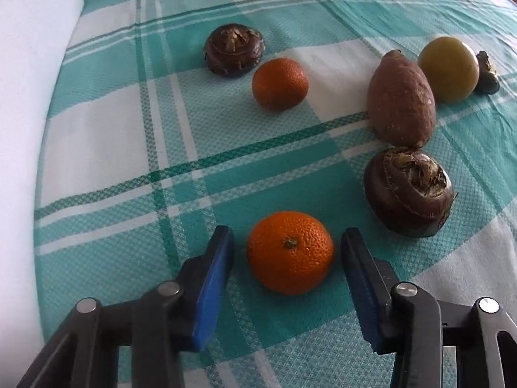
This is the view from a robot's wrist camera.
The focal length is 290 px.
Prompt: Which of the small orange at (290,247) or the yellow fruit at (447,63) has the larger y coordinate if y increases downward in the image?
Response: The small orange

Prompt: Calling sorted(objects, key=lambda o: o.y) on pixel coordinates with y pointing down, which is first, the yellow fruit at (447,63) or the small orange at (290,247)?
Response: The yellow fruit

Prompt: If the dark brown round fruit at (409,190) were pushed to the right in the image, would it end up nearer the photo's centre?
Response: No

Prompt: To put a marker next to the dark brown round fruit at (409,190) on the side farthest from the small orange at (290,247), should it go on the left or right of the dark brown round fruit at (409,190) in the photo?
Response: Right

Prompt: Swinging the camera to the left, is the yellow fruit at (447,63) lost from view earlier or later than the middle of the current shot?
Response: Earlier

